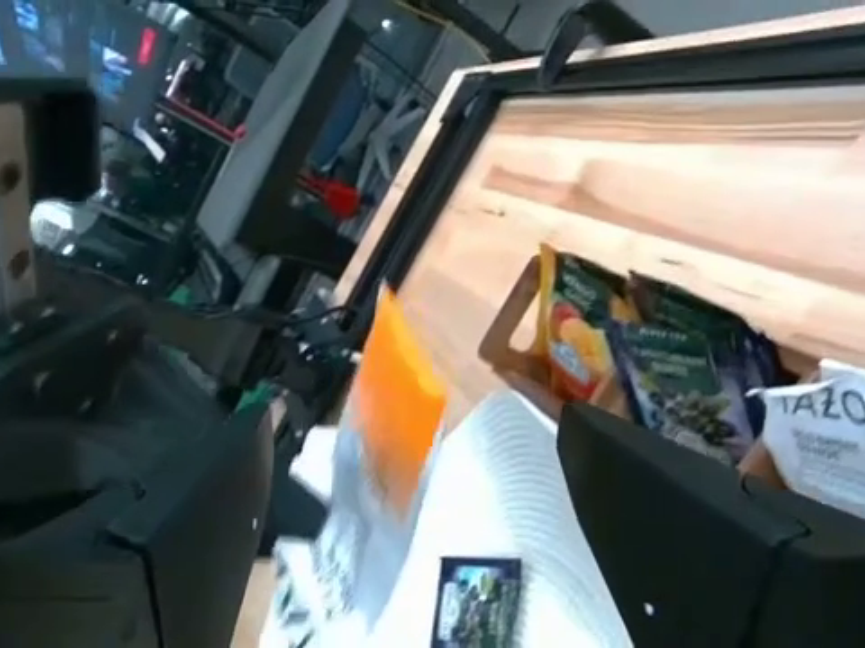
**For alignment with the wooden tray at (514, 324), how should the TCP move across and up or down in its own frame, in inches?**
3.0 inches right, 2.5 inches down.

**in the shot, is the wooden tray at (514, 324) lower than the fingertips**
No.

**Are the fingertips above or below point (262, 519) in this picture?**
Above.

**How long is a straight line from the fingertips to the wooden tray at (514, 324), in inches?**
Around 9.7 inches.

